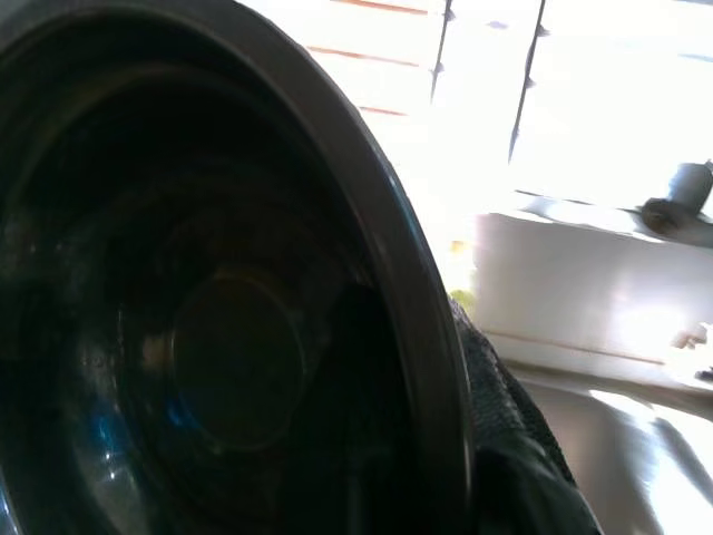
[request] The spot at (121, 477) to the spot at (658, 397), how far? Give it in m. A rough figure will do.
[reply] Around 0.58 m.
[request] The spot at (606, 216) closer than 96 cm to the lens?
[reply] Yes.
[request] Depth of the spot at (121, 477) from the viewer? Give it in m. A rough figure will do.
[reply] Around 0.13 m.
